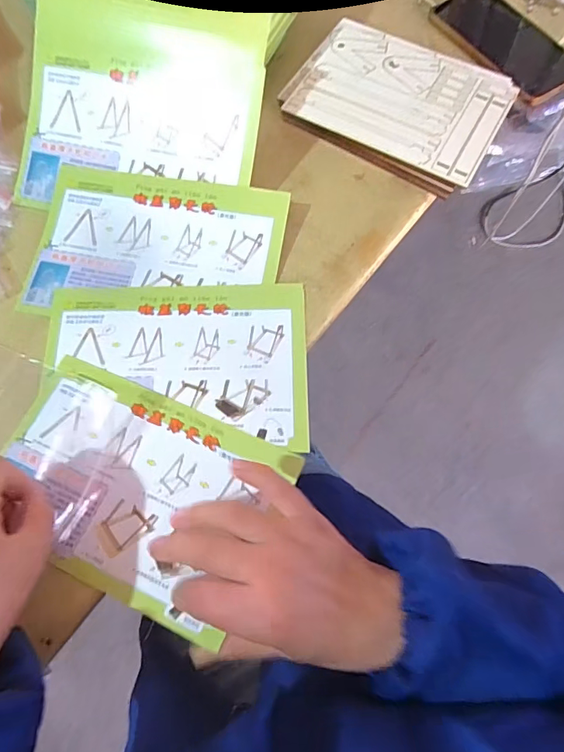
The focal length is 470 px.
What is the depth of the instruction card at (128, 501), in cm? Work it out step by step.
Opposite edges: (53, 371), (295, 483)
Physical size ≈ 19.3 cm
Size in the image = √((295 − 53)² + (483 − 371)²) = 267 px
Distance from the camera = focal length × physical size ÷ size in the image = 470 × 19.3 ÷ 267 = 34.0 cm
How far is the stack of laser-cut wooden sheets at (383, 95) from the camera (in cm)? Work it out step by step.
Opposite edges: (310, 55), (491, 144)
Physical size ≈ 18.8 cm
Size in the image = √((491 − 310)² + (144 − 55)²) = 202 px
Distance from the camera = focal length × physical size ÷ size in the image = 470 × 18.8 ÷ 202 = 43.7 cm
